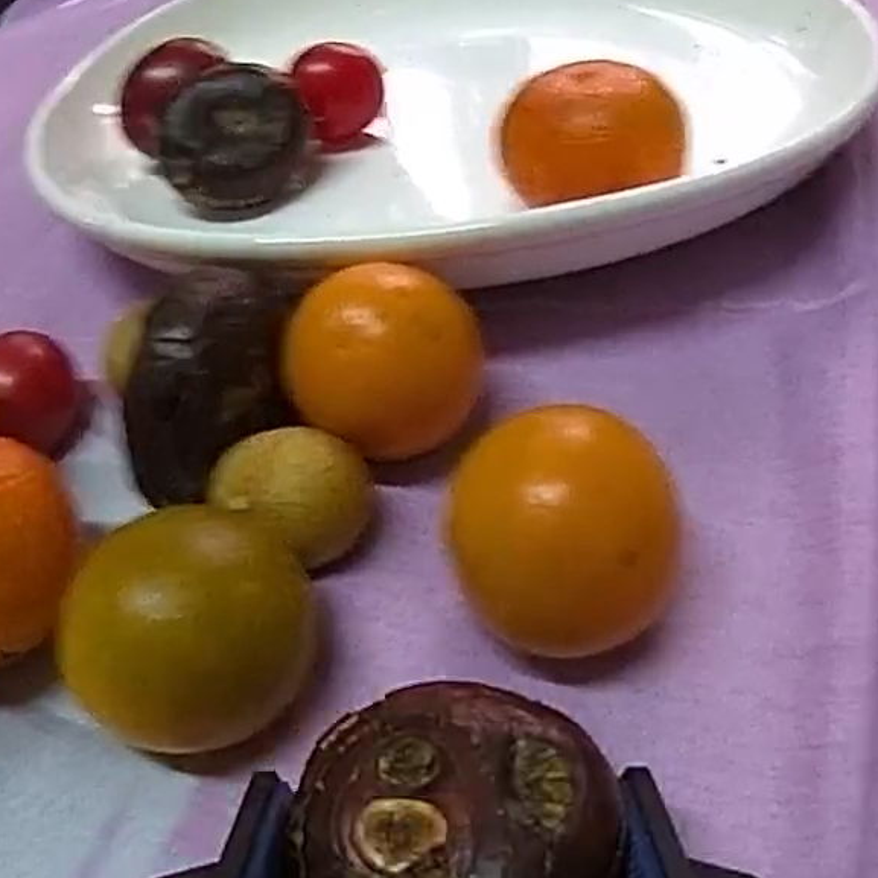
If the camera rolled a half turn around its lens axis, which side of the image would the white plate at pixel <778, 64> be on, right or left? left
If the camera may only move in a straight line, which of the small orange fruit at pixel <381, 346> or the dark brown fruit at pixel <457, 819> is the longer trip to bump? the small orange fruit
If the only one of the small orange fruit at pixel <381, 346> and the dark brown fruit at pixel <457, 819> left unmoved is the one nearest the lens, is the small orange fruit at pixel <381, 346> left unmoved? no
